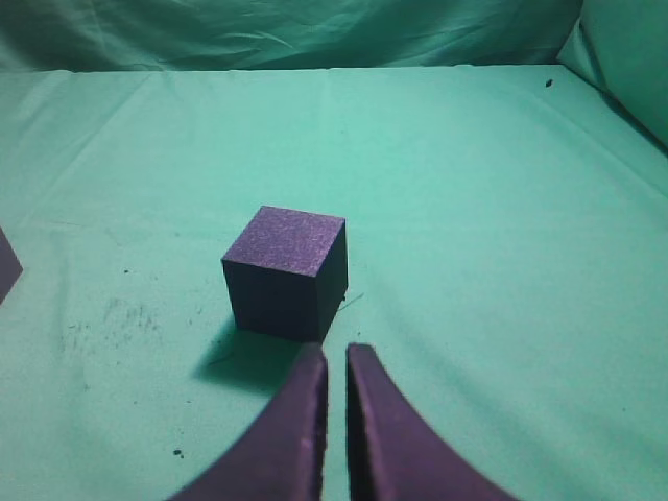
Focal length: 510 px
What's the left-right separation from the fingertips to the dark block at (286, 263)?
2.1 centimetres left.

What's the approach distance from the fingertips to the dark block at (286, 263)?
Around 14.2 centimetres.

